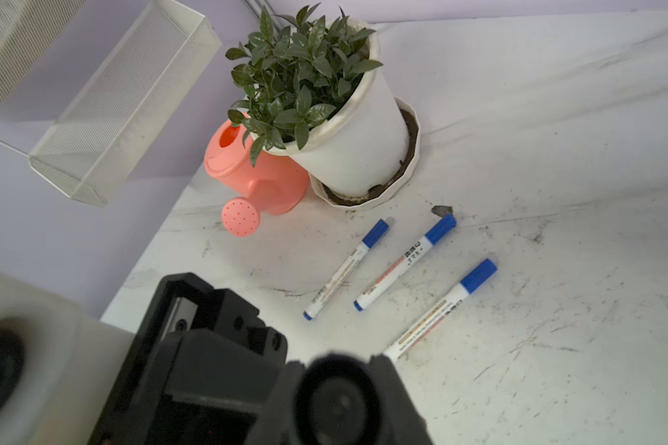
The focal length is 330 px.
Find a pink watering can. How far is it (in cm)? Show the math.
Pixel: (271, 184)
Edge pixels: (204, 157), (285, 212)
Span in pixels = sqrt((285 - 204)**2 + (212 - 157)**2) = 98 px
Actual span ~ 12.6 cm
Depth = focal length * actual span / span in pixels = 330 * 12.6 / 98 = 42.4 cm
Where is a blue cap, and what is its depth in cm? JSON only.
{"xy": [448, 222], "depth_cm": 33.7}
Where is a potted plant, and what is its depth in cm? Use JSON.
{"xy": [319, 113], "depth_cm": 27.4}
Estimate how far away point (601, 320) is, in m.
0.252
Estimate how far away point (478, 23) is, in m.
0.450
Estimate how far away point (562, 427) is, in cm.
23.8
